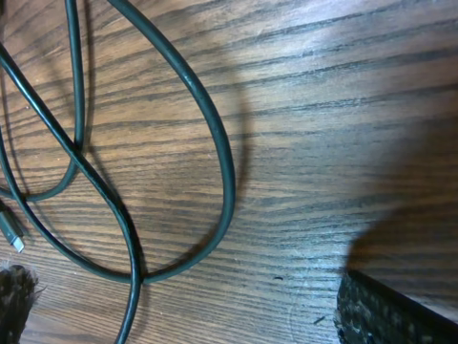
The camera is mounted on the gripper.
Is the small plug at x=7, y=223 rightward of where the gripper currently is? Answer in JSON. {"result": false}
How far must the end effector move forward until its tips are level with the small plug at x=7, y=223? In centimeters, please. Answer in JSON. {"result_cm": 9.2}
